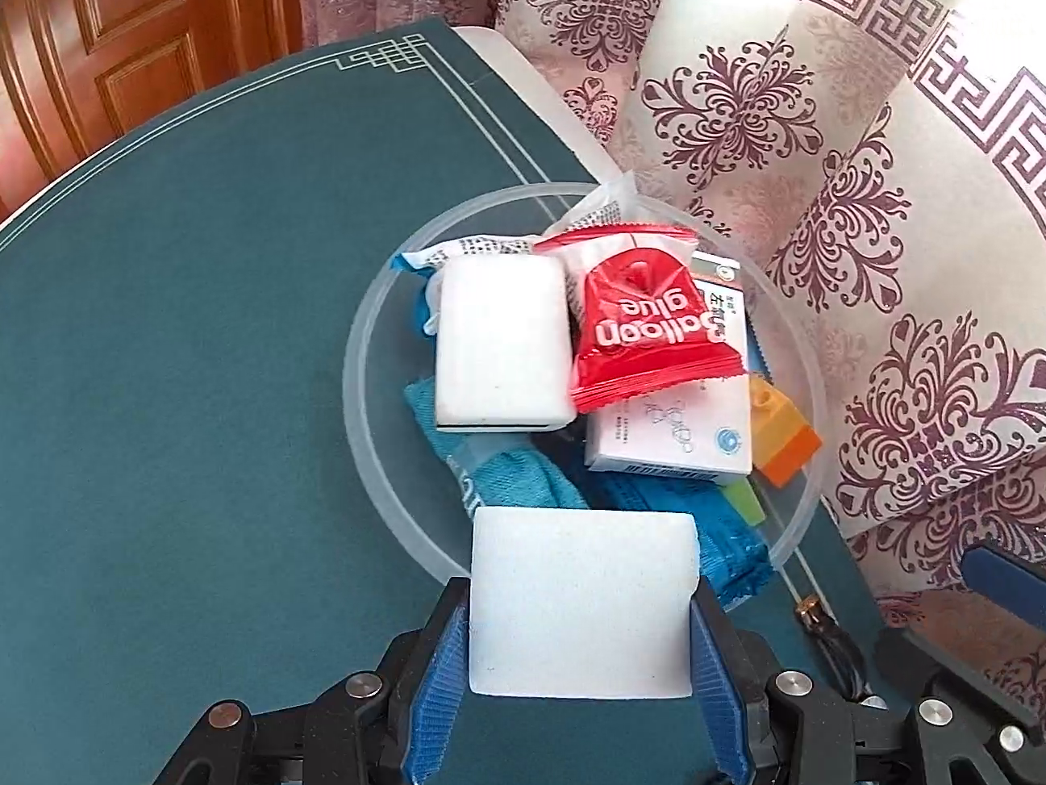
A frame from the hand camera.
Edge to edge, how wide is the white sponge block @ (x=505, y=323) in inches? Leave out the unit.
1.7
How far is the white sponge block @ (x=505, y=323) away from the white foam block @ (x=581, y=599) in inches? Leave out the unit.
3.8
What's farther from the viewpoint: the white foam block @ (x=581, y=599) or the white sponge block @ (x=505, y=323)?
white sponge block
